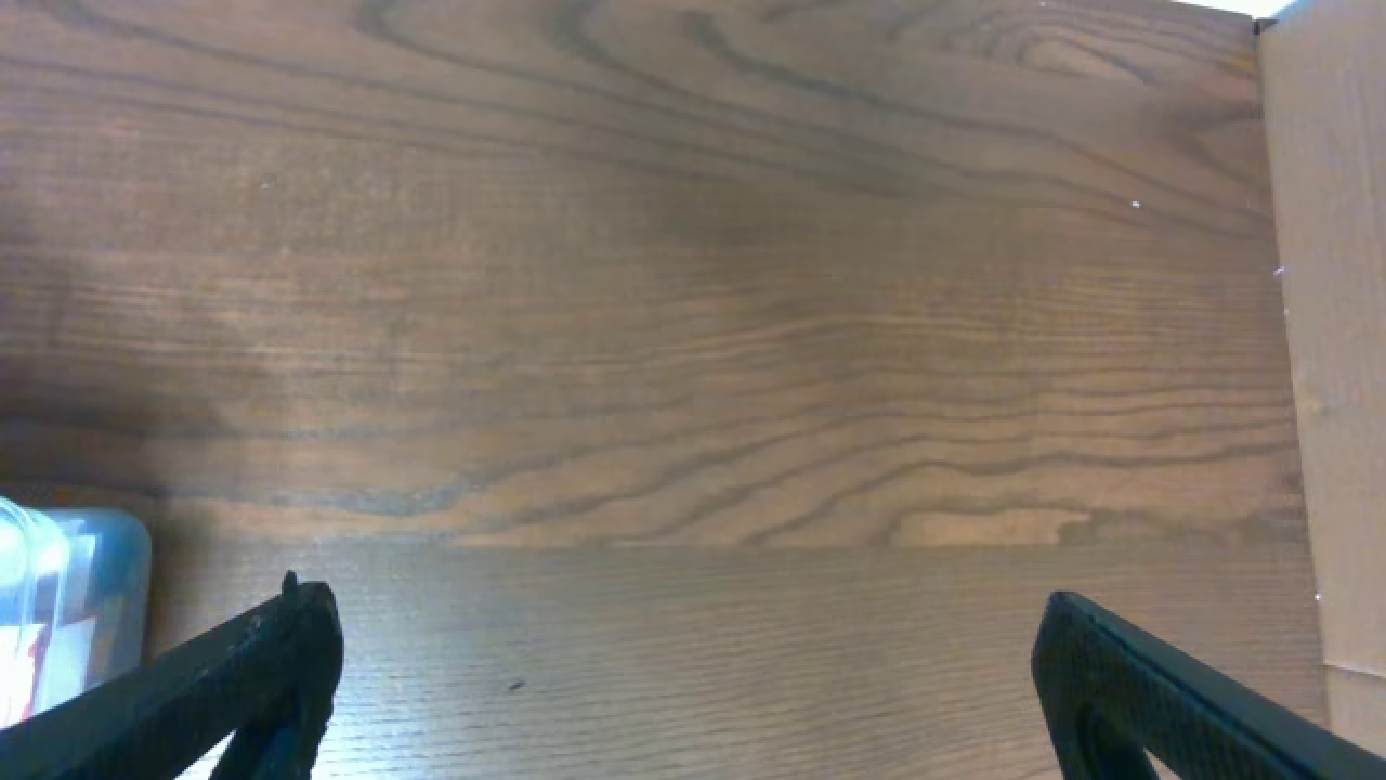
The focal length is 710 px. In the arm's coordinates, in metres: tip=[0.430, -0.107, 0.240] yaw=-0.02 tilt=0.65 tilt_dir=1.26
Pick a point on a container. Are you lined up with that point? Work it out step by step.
Container: at (74, 551)
Where the gripper would land if lowered vertically: (577, 555)
Error right in the image ~ -0.177 m
Error up in the image ~ 0.003 m
Image right, in the arm's axes = (cos(yaw), sin(yaw)) = (cos(-0.02), sin(-0.02)) = (1.000, -0.020)
Image up, in the arm's axes = (-sin(yaw), cos(yaw)) = (0.020, 1.000)
Move = error right * image right + error up * image up = -0.177 * (1.000, -0.020) + 0.003 * (0.020, 1.000) = (-0.177, 0.007) m
Target = tip + move = (0.430, -0.107) + (-0.177, 0.007) = (0.253, -0.100) m
Distance to move = sqrt((-0.177)**2 + 0.007**2) = 0.177 m
Lined up (within 0.02 m)? 0.177 >= 0.02, so no
